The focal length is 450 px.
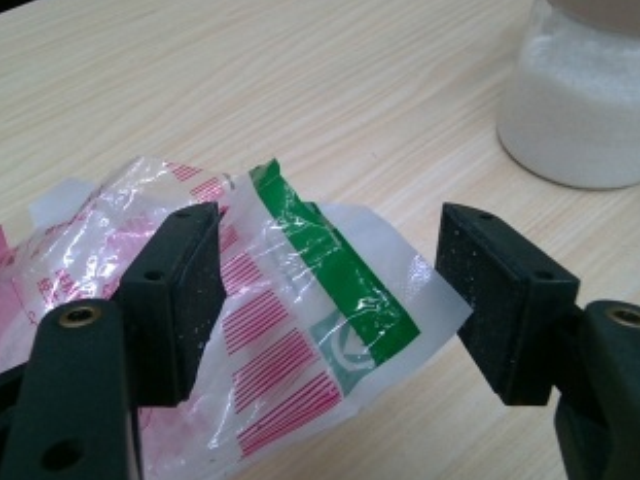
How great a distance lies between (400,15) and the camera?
0.325m

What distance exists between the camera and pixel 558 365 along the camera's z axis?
3.06 inches

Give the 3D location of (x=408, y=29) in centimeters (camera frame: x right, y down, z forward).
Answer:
(6.1, -14.6, 31.1)

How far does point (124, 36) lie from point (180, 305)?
13.50 inches

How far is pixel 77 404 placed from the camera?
0.176 ft

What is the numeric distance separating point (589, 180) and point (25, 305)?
231 millimetres

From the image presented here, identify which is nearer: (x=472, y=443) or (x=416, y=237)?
(x=472, y=443)

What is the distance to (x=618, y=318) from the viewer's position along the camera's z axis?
71 mm

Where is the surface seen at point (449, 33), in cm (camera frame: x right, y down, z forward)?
(8.8, -14.0, 30.5)

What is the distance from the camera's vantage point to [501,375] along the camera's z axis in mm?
84

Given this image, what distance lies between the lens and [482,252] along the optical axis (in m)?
0.087

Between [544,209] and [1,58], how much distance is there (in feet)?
1.312

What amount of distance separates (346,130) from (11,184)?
19.6 centimetres

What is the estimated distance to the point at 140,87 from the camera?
0.972ft

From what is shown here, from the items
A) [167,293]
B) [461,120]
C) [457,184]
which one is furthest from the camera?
[461,120]

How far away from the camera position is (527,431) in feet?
0.512

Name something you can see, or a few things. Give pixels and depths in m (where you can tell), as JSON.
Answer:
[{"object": "jar", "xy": [612, 104], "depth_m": 0.177}, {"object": "green band", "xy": [344, 272]}]

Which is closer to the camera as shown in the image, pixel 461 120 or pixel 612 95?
pixel 612 95
